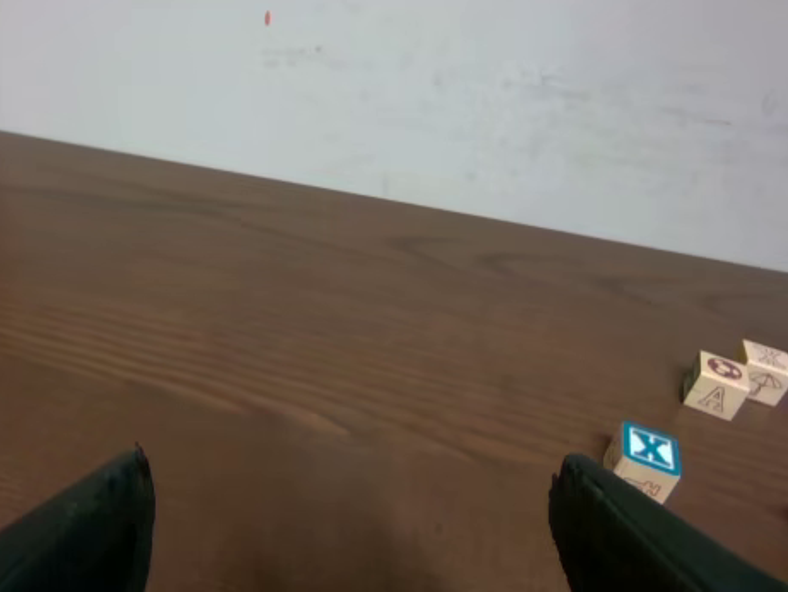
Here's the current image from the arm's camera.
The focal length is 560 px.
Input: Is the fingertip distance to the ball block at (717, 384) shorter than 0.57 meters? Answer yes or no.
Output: Yes
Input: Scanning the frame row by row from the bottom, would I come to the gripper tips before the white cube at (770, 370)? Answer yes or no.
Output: Yes
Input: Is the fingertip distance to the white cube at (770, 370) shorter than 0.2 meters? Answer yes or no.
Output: No
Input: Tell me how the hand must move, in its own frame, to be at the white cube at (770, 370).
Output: Right by 0.285 meters, down by 0.146 meters, forward by 0.243 meters
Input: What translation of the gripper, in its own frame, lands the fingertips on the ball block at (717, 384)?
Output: Right by 0.239 meters, down by 0.145 meters, forward by 0.227 meters
